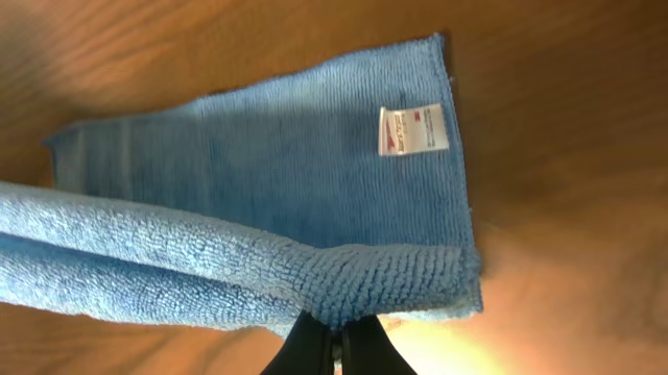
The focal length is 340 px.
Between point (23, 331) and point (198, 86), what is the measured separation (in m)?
0.269

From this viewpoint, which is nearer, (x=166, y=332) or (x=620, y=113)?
(x=620, y=113)

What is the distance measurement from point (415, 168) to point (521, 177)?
0.143ft

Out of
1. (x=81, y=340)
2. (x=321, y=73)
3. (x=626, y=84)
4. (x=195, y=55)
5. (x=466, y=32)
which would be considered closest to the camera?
(x=626, y=84)

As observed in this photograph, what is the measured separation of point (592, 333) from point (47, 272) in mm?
266

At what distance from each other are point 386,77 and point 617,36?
0.295 ft

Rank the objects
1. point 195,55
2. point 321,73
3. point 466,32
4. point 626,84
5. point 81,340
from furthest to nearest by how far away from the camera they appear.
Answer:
1. point 81,340
2. point 195,55
3. point 321,73
4. point 466,32
5. point 626,84

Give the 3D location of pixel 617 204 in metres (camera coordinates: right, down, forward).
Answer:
(0.110, 0.007, 0.128)

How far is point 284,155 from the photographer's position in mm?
185

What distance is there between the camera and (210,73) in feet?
0.679

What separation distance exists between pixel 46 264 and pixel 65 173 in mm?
97

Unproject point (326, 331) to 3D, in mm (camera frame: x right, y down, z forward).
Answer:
(-1, 29, 67)

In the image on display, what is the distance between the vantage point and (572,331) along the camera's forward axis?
134mm

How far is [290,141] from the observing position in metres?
0.184

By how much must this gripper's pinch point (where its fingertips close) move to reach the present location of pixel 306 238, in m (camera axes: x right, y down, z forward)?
(-0.013, -0.008, 0.083)

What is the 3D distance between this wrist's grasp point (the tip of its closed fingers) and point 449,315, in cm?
7.5

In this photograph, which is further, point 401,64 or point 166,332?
point 166,332

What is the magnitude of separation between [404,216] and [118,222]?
0.460 ft

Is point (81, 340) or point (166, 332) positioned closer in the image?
point (166, 332)

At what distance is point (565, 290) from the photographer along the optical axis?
0.442 ft

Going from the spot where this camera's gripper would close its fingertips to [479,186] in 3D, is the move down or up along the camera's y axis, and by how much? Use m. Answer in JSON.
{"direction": "up", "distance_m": 0.034}

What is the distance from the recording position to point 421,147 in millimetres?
156

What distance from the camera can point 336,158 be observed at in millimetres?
172

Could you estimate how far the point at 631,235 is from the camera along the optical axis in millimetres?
126

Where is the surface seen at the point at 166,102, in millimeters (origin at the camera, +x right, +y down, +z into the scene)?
(-108, -55, 222)

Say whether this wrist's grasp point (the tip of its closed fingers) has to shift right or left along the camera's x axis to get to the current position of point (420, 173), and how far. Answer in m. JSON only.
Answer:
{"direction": "right", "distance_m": 0.041}

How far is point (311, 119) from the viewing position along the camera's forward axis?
0.179 m
